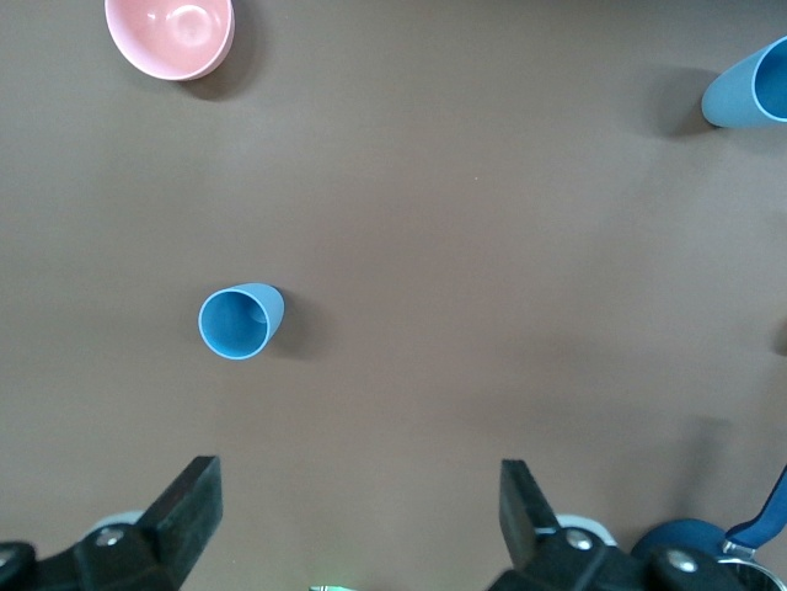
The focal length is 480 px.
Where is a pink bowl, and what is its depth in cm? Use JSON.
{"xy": [171, 35], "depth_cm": 54.5}
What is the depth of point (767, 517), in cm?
55.5
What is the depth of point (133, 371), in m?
0.64
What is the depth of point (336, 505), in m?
0.67
